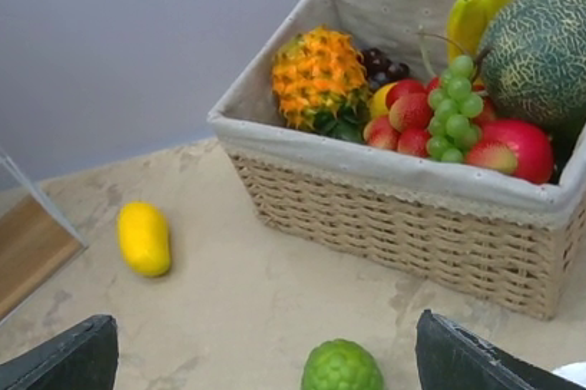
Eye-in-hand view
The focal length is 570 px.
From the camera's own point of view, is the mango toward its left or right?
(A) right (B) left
B
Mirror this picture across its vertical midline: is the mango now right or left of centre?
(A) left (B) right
B
